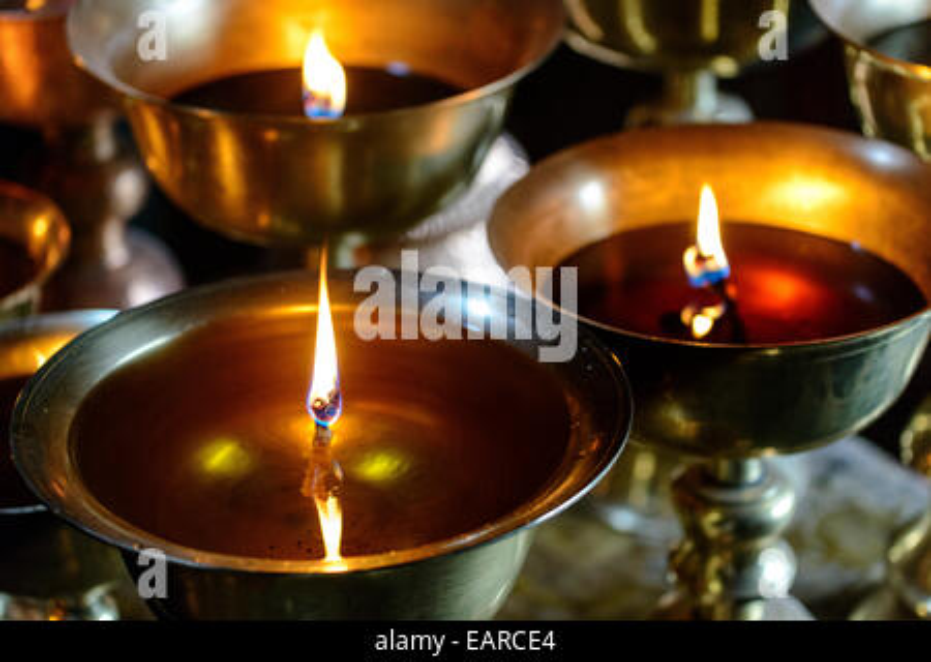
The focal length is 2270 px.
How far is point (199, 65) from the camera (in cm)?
53.5
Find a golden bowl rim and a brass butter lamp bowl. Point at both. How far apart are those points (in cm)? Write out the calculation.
Golden bowl rim: pixel (321, 567), depth ≈ 35.1 cm
Brass butter lamp bowl: pixel (286, 580), depth ≈ 35.7 cm
Difference in the image plane ≈ 0.6 cm
Depth difference = 35.7 − 35.1 = 0.6 cm
Total distance = √(difference in the image plane² + depth difference²) = √(0.6² + 0.6²) = 0.8 cm
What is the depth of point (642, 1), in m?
0.524
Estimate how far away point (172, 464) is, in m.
0.411
